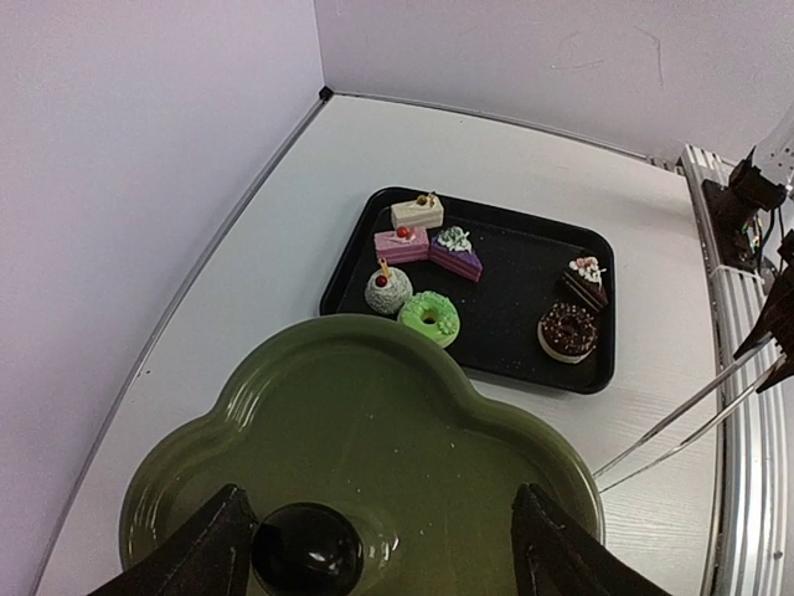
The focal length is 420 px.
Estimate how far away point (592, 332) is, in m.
0.44
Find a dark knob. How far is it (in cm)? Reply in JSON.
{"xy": [307, 551], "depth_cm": 8.9}
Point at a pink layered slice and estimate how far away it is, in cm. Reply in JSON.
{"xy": [395, 248], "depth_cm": 51.2}
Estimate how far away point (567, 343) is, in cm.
43.0
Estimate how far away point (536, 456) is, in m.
0.15
